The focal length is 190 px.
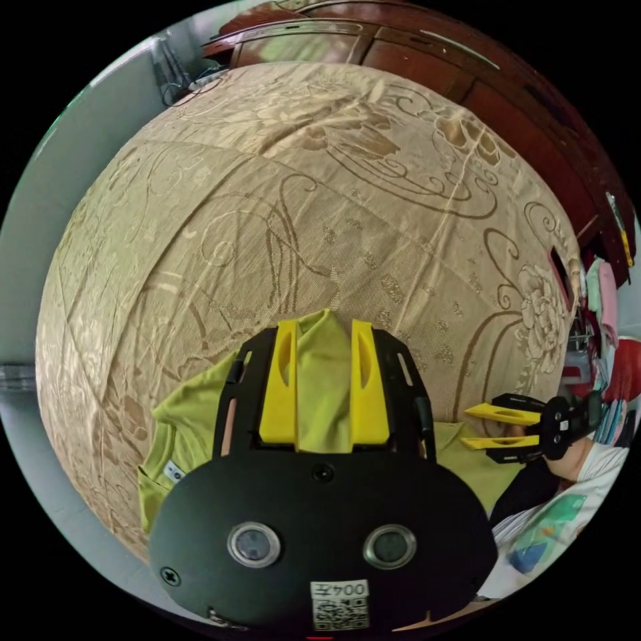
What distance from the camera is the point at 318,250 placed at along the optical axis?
245mm

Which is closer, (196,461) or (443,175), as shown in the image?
(196,461)

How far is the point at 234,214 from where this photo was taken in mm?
242

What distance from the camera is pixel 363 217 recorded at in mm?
261

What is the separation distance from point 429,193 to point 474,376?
351 mm

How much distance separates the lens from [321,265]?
24.2 cm

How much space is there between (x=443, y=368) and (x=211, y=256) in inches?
14.56

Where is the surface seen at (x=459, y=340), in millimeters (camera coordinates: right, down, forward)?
(208, 23, 243)

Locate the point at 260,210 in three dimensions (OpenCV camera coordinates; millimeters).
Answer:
(-99, -177, 247)

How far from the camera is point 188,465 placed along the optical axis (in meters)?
0.187

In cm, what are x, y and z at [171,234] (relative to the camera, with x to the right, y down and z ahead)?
(-25.8, -15.4, 22.9)

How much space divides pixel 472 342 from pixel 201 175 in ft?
1.887

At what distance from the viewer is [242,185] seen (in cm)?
25.1

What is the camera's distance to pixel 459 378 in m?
0.234

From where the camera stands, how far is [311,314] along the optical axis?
0.226 meters

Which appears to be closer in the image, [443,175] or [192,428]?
[192,428]

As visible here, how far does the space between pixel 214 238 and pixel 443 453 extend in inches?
18.42

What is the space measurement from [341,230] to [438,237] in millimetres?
174

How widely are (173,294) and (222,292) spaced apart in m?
0.083

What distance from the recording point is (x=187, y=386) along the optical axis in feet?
0.656

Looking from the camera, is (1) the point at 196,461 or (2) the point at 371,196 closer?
(1) the point at 196,461
